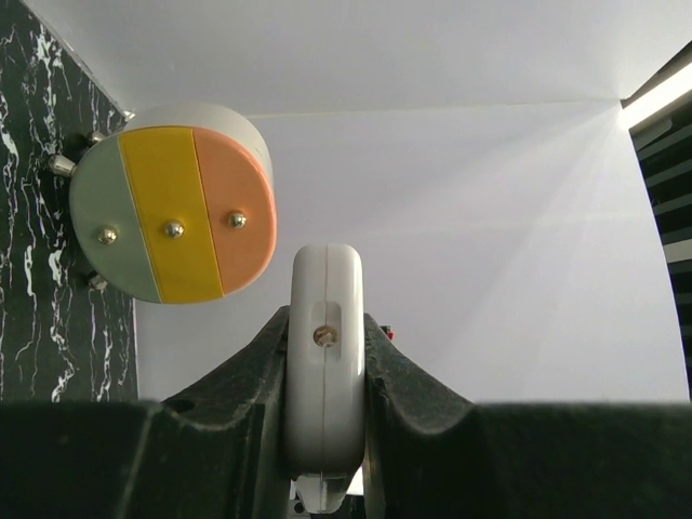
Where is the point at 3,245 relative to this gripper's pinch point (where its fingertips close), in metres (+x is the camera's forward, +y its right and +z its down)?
(0.283, -0.320, -0.032)

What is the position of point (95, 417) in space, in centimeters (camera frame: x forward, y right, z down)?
(3.3, -1.8, 1.2)

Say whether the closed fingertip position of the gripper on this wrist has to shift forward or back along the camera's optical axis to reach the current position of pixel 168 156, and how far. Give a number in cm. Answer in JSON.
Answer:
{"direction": "forward", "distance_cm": 36.5}

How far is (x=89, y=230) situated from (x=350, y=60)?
18.71 inches

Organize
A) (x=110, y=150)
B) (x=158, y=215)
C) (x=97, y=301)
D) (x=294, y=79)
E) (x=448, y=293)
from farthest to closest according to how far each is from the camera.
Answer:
(x=448, y=293), (x=294, y=79), (x=97, y=301), (x=158, y=215), (x=110, y=150)

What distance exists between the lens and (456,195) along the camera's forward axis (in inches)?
34.93

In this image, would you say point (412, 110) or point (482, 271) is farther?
point (412, 110)

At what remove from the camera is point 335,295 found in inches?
4.24

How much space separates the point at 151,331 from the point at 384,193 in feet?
1.613

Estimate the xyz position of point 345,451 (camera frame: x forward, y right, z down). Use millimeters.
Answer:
(93, 0, 38)

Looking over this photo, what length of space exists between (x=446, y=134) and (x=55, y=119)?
0.655 meters

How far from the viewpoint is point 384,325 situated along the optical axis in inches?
32.97

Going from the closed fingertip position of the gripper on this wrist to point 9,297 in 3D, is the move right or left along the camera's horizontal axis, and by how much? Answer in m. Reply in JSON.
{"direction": "left", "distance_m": 0.315}

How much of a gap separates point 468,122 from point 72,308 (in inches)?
29.54

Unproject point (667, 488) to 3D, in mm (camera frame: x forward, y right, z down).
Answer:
(31, 21, 15)

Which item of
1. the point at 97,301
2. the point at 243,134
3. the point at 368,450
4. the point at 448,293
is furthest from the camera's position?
the point at 448,293

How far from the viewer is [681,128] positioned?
2250 millimetres

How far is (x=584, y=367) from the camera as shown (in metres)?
0.833

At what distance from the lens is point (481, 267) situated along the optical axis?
86.1 cm

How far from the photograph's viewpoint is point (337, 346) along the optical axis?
10.2cm

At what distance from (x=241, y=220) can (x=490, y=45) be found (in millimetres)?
503

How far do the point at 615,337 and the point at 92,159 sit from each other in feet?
2.860

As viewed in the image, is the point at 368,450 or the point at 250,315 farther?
the point at 250,315

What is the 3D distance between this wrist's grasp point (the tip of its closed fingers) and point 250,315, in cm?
70.9

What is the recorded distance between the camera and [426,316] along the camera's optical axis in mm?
842

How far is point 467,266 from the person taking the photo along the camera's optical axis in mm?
861

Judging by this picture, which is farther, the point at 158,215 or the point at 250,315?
the point at 250,315
